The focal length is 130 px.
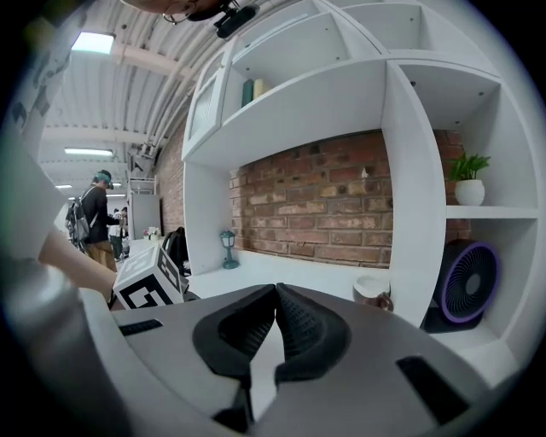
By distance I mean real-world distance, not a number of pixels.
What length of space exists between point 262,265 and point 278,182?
1.306 feet

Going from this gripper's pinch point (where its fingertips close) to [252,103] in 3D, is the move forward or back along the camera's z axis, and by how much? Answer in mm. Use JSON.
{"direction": "forward", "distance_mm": 139}

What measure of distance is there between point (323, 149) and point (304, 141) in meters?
0.101

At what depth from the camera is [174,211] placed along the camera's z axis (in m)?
1.558

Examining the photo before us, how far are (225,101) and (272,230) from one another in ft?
1.834

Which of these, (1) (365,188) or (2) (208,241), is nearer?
(1) (365,188)

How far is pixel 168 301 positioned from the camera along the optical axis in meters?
0.103

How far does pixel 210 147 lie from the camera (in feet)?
1.369

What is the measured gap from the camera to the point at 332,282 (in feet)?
1.281

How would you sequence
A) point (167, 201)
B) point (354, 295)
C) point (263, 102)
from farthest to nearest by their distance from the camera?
point (167, 201) > point (354, 295) > point (263, 102)

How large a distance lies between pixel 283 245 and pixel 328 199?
0.950 feet

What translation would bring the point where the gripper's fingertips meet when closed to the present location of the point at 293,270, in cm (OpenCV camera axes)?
(8.2, 15.2, 37.1)

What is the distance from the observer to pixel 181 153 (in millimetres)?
1368

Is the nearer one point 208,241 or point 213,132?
point 213,132

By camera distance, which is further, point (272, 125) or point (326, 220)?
point (326, 220)

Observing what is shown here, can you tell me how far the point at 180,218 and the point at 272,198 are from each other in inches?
55.78

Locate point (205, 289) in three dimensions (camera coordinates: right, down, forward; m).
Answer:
(-0.265, 0.274, 0.422)

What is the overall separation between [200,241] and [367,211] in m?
0.711

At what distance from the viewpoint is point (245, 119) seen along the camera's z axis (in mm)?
298

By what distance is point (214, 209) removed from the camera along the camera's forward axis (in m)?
0.621

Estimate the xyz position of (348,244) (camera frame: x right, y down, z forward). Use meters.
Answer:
(0.279, 0.099, 0.443)

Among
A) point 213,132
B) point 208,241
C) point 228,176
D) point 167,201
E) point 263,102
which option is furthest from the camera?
point 167,201

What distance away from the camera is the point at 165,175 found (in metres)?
1.896

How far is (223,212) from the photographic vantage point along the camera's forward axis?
0.668 m

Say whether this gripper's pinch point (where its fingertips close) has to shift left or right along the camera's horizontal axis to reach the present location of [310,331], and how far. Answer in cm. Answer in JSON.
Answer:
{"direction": "right", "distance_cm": 2.7}

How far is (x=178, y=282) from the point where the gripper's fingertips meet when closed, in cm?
13.8

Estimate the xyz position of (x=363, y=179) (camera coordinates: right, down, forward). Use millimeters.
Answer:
(320, -139, 403)
